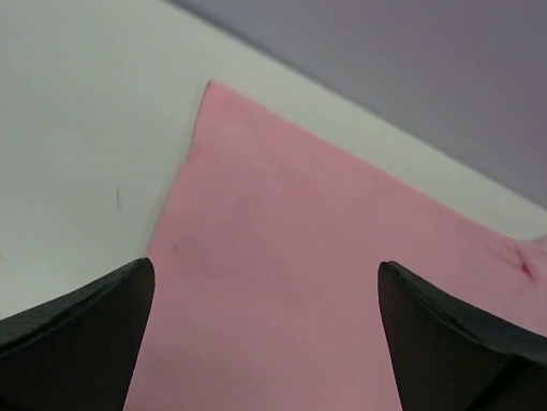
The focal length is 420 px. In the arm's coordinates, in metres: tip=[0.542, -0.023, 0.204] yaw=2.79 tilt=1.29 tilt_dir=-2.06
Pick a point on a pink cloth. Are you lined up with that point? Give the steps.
Pink cloth: pixel (265, 375)
Going straight down, the gripper lands at: (167, 326)
Error right in the picture ≈ 0.077 m
Error up in the picture ≈ -0.031 m
Picture right, in the arm's axes = (cos(yaw), sin(yaw)) = (cos(2.79), sin(2.79)) = (-0.939, 0.344)
Picture up, in the arm's axes = (-sin(yaw), cos(yaw)) = (-0.344, -0.939)
Move = error right × picture right + error up × picture up = 0.077 × (-0.939, 0.344) + (-0.031) × (-0.344, -0.939) = (-0.062, 0.056) m
New position = tip + move = (0.542, -0.023) + (-0.062, 0.056) = (0.480, 0.033) m
Length of the move = √((-0.062)² + 0.056²) = 0.084 m
Lined up (within 0.02 m)? 0.084 ≥ 0.02, so no
